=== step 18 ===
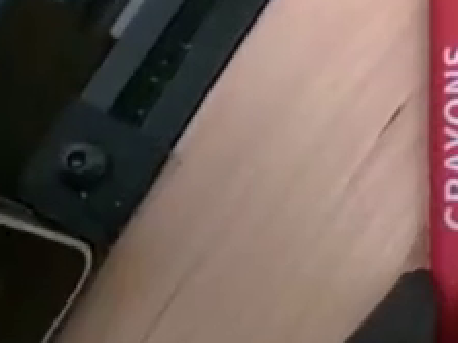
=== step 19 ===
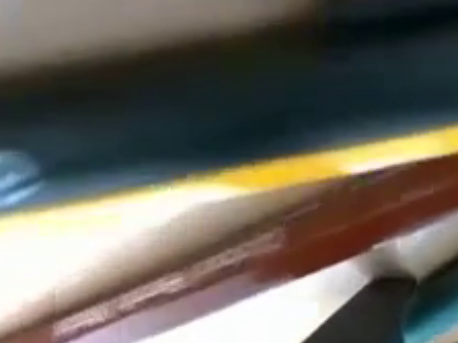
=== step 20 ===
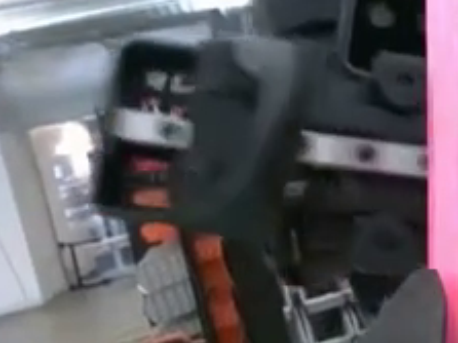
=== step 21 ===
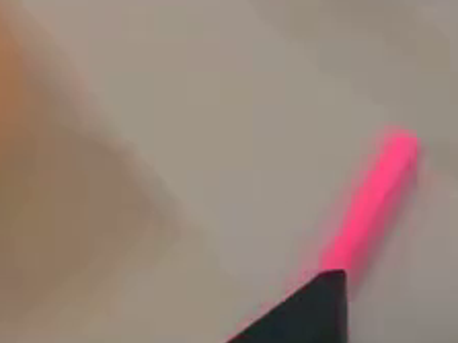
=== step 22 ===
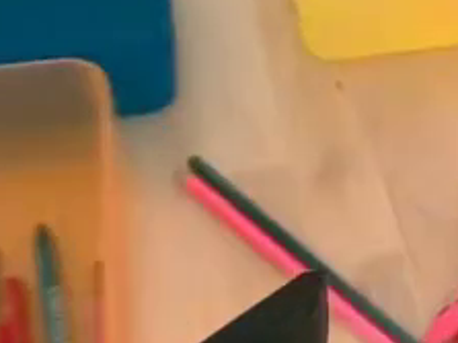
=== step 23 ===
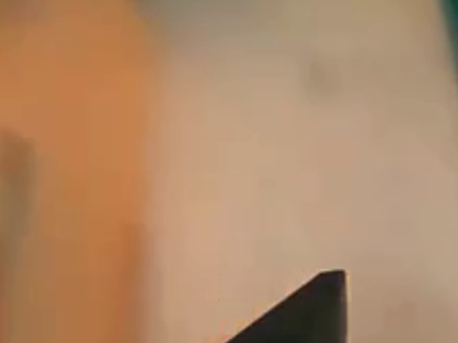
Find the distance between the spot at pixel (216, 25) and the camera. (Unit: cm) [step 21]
Approximately 16.6 centimetres.

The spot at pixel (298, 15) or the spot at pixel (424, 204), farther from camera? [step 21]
That's the spot at pixel (298, 15).

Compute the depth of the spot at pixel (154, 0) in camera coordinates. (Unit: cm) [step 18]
Depth: 11.5 centimetres.

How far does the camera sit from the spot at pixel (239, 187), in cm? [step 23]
19.1 centimetres or so.

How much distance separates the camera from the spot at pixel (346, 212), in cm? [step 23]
About 18.1 centimetres from the camera.

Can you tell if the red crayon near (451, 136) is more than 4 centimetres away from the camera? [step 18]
yes

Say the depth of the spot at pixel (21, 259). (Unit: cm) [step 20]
576.1 centimetres from the camera.

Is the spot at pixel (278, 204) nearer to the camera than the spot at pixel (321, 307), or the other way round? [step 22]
Should be the spot at pixel (321, 307).

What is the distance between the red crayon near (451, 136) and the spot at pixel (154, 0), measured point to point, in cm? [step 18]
Around 5.4 centimetres, point to point.

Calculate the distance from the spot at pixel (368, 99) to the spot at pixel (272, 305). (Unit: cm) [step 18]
It's about 3.5 centimetres.

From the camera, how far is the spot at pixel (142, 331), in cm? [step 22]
Its depth is about 33.1 centimetres.

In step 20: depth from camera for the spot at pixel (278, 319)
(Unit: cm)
The depth is 65.1 centimetres.

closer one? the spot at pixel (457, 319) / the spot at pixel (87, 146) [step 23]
The spot at pixel (457, 319) is closest.

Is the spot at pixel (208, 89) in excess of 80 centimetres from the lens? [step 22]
no

